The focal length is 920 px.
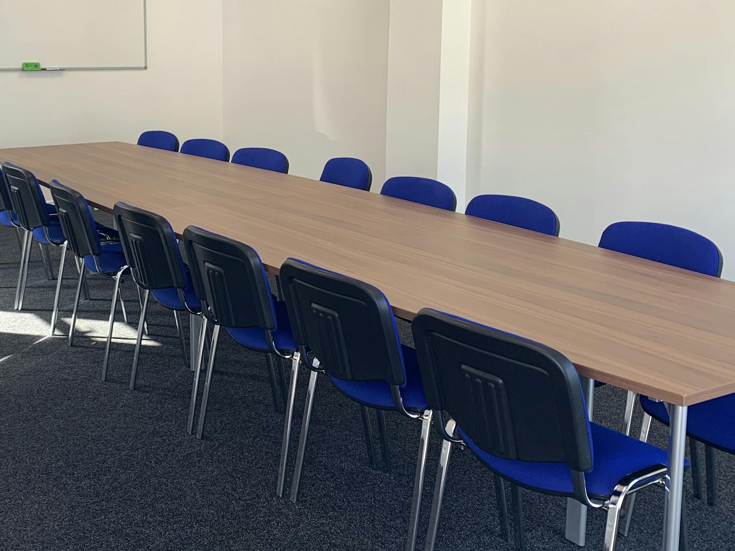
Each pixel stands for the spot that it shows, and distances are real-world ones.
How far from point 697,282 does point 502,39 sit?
3.40m

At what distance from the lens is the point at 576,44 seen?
5.71m

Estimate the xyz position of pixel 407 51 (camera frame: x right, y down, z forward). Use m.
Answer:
(0.28, -1.57, 6.41)

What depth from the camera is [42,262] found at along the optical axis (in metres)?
6.40

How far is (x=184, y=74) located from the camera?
872 cm

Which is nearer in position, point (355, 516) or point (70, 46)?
point (355, 516)

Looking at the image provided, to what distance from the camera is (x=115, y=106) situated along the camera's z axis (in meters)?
8.33

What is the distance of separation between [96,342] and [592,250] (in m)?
2.57

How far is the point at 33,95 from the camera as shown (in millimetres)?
7826

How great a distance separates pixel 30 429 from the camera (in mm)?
3648

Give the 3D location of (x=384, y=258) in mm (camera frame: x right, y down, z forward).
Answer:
(56, -63, 3323)

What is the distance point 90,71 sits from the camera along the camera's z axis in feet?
26.6

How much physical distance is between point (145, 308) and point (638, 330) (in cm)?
238

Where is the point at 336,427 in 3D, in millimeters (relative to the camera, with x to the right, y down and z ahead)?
(-131, 611, 3798)

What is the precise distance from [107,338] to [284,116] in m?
4.04

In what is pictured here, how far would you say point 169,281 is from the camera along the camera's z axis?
11.9ft

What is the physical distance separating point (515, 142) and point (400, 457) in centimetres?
314

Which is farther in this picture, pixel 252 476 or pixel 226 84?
pixel 226 84

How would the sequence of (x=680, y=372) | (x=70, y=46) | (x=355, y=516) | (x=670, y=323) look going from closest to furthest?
(x=680, y=372) < (x=670, y=323) < (x=355, y=516) < (x=70, y=46)

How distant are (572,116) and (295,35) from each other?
308cm

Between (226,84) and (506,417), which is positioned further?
(226,84)

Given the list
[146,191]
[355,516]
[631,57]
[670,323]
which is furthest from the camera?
[631,57]

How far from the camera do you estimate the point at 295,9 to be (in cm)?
788
